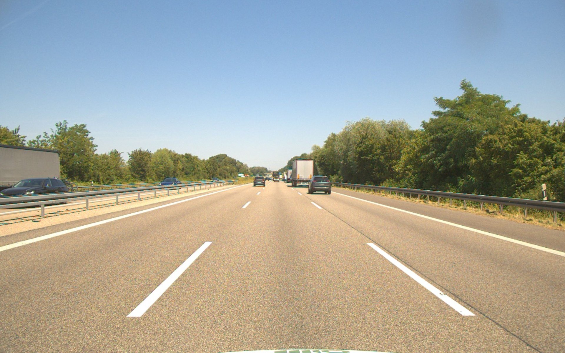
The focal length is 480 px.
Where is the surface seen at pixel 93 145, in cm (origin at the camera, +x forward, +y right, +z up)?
(7892, -3224, 453)

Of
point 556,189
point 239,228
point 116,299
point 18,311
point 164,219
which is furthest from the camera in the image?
point 556,189

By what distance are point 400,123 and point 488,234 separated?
194 ft

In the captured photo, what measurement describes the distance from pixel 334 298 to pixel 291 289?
28.2 inches

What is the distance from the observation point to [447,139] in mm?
38966

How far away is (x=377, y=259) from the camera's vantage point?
351 inches

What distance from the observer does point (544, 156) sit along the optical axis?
84.1 ft

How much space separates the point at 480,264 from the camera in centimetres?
855

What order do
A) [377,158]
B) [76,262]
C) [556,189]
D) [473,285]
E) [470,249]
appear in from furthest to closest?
1. [377,158]
2. [556,189]
3. [470,249]
4. [76,262]
5. [473,285]

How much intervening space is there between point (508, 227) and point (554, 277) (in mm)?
8143

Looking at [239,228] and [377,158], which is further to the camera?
[377,158]

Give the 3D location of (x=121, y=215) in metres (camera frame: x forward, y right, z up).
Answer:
(17.66, -6.16, -1.47)

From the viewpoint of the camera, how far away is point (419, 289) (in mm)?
6564

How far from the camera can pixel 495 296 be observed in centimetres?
621

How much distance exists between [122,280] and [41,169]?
37.8 meters

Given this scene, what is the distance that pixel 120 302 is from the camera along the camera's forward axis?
5.73 m

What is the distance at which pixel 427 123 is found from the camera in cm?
3871

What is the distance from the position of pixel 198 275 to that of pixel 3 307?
2.67 meters

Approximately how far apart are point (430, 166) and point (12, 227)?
32086mm

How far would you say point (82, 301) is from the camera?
575 centimetres

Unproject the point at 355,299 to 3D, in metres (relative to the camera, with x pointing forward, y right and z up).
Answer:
(6.03, 0.86, -1.51)

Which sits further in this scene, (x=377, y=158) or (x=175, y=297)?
(x=377, y=158)

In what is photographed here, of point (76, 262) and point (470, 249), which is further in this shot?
point (470, 249)
